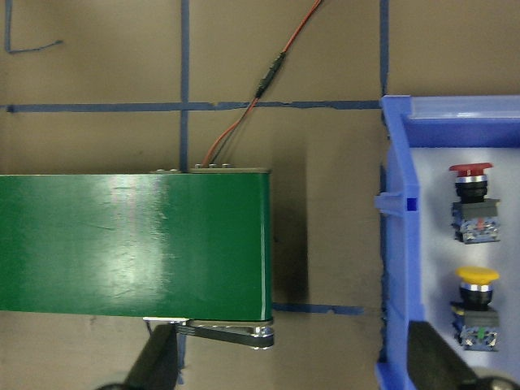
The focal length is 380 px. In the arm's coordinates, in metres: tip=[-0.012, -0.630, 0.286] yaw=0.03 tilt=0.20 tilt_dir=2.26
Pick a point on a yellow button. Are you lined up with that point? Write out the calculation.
Yellow button: pixel (474, 275)
Spot straight below the gripper: (303, 259)
Offset right in the image ~ 0.166 m
Offset up in the image ~ -0.011 m
Image right, in the arm's axes = (cos(yaw), sin(yaw)) = (cos(0.03), sin(0.03)) = (1.000, 0.030)
Image up, in the arm's axes = (-sin(yaw), cos(yaw)) = (-0.030, 1.000)
Move = offset right * image right + offset up * image up = 0.166 * (1.000, 0.030) + (-0.011) * (-0.030, 1.000) = (0.166, -0.006) m
New position = tip + move = (-0.012, -0.630) + (0.166, -0.006) = (0.154, -0.636) m
Distance to move = sqrt(0.166**2 + (-0.006)**2) = 0.166 m
Lined up (within 0.02 m)? 0.166 >= 0.02, so no
